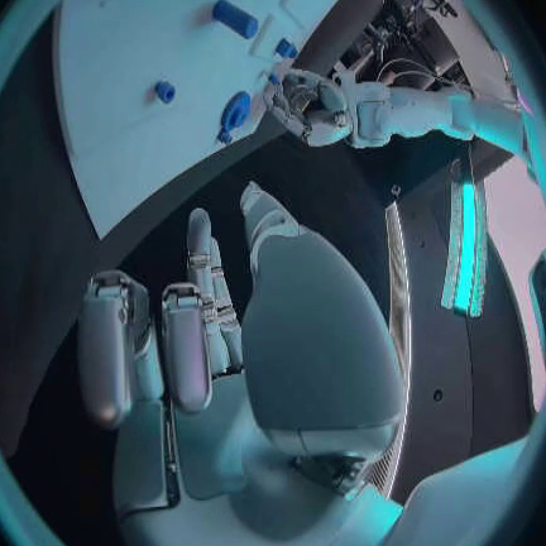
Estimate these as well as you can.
How far is the board seen at (124, 134) from me, looking through this camera, in cm? Roughly is fine.
=> Its depth is about 9 centimeters.
Taking 10 centimeters as the threshold, is the point at (238, 90) beyond it from the camera?
=> yes
Estimate how far from the lens the point at (139, 234) is. In cm, please. Roughly is fine.
=> Its depth is about 24 centimeters.
How far away does the point at (206, 111) sit from the point where this was shot, in cm? Roughly is fine.
=> It's roughly 17 centimeters from the lens.
From this vantage point, how far off is the point at (166, 175), in cm? Roughly is fine.
=> It's 20 centimeters away.
Checking: how far is the point at (137, 125) from my camera right now, in cm? Roughly is fine.
=> 10 centimeters.
depth of the point at (191, 128)
In cm, please. Roughly is fine.
=> Close to 17 centimeters.
If I drew a straight line from the board seen at (124, 134) to the point at (139, 234), how long would it be, in cm? Roughly is fine.
=> It comes to 18 centimeters.
